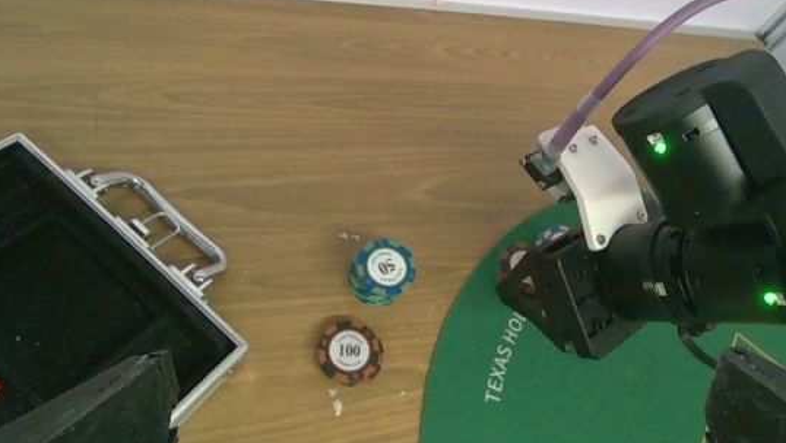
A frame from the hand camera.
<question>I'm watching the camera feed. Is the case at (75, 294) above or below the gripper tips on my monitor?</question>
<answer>above</answer>
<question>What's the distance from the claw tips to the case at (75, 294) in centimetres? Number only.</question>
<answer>32.4</answer>
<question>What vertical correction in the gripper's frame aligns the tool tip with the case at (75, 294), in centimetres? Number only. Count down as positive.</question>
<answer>13.2</answer>
